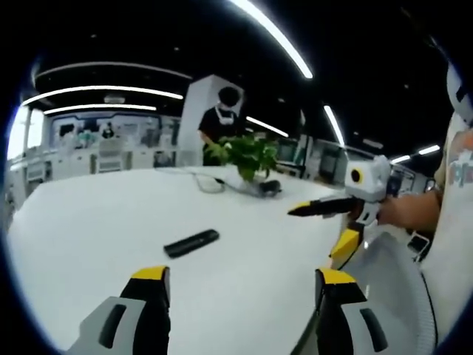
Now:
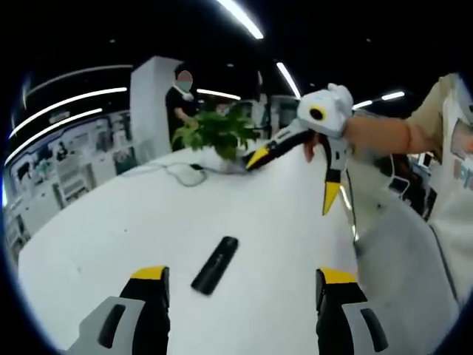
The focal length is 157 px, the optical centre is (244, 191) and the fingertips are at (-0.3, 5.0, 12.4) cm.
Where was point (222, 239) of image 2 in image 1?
[207, 230]
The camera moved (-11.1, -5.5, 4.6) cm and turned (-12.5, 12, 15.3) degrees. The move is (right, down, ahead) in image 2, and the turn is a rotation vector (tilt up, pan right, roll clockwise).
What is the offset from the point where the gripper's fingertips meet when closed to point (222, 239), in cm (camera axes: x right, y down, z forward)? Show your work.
Match in image 1: (207, 230)
Lens distortion: small
Without the rotation = (207, 230) rotated by (12.5, -12, -15.3) degrees = (180, 210)
Parallax in x = 180 - 222 = -42 px
Pixels from centre = 180 - 244 = -64 px
Depth = (focal length × move right - pixels from centre × move ahead) / parallax = (157 × (-11.1) - (-64) × 4.6) / (-42) = (-1742.7 - (-294.4)) / (-42) = -1448.3 / (-42) = 34.5 cm
Right of the camera ≈ -5.2 cm
Down from the camera ≈ 11.0 cm
From the fingertips = (right, down, depth) - fingertips = (-5.2, 11.0, 34.5) - (-0.3, 5.0, 12.4) = (-4.9, 6.0, 22.1) cm
Between the fingers? no
